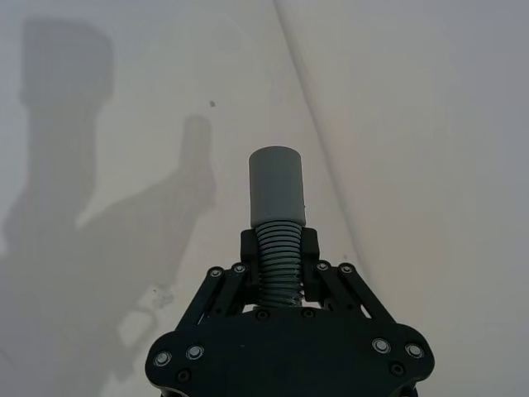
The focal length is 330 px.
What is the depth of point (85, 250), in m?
0.210
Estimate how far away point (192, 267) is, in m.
0.257
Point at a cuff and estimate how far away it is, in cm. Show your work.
Pixel: (278, 186)
Edge pixels: (275, 146), (278, 220)
Span in the image = √((278 − 275)² + (220 − 146)²) = 74 px
Real span ≈ 3.9 cm
Distance = focal length × real span ÷ span in the image = 330 × 3.9 ÷ 74 = 17.4 cm
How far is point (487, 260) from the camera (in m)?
0.363
